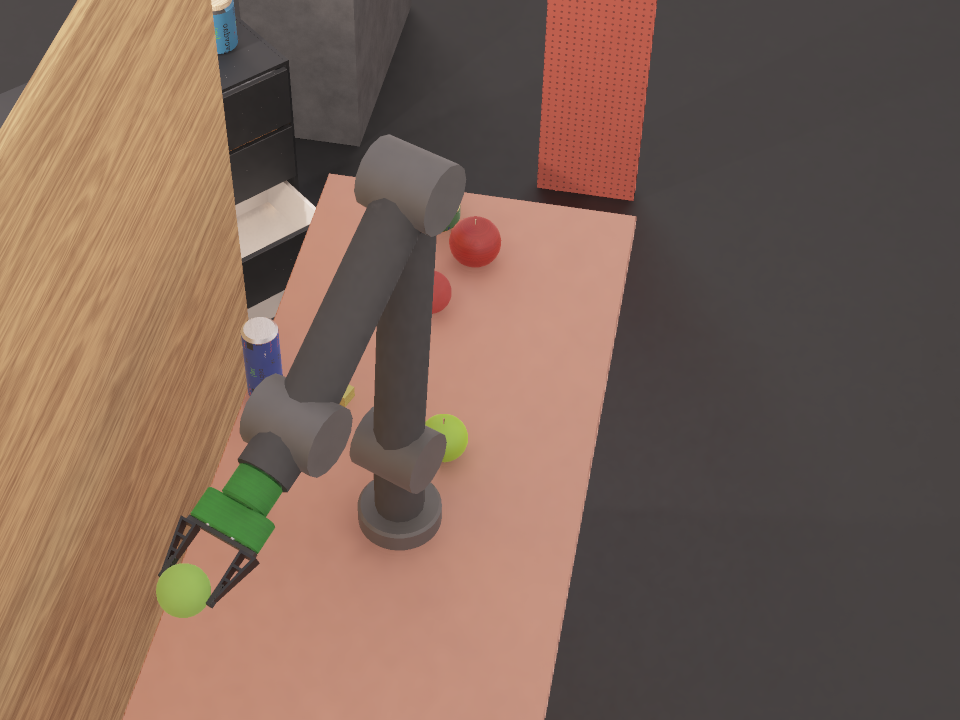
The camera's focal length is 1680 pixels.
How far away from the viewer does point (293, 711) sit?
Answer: 211 centimeters
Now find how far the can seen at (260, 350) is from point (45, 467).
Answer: 35 centimeters
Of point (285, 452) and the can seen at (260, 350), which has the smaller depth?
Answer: point (285, 452)
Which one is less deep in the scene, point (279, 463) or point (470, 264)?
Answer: point (279, 463)
